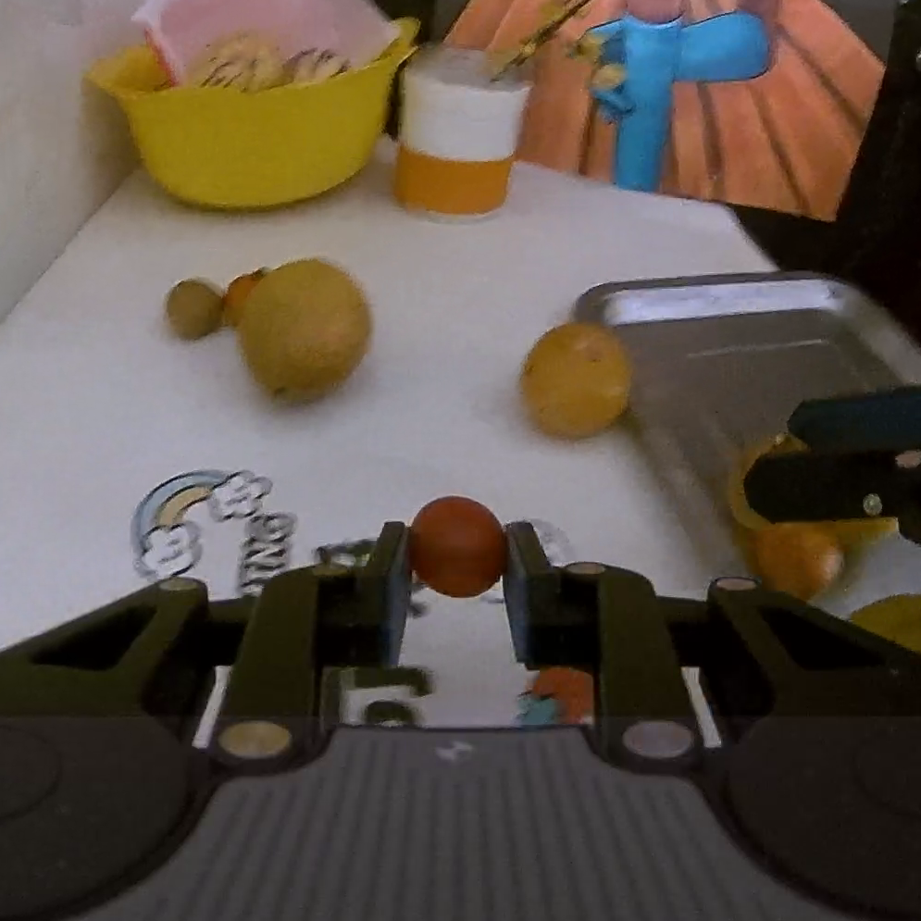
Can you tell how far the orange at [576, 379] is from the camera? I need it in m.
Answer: 0.270 meters
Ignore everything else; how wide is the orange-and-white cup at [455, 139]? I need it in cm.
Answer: 7.9 centimeters
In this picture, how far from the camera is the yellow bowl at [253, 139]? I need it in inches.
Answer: 14.3 inches
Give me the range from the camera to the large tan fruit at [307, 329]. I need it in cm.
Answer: 25.8 centimeters
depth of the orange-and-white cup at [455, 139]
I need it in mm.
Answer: 416 millimeters
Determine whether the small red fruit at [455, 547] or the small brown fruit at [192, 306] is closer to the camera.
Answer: The small red fruit
